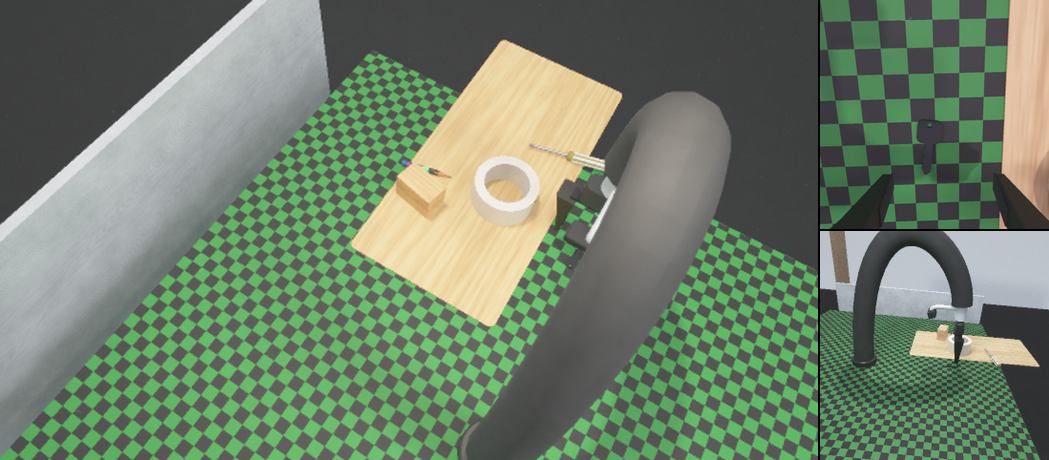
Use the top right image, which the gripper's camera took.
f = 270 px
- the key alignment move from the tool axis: Left: 0.011 m; up: 0.017 m
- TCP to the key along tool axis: 0.032 m
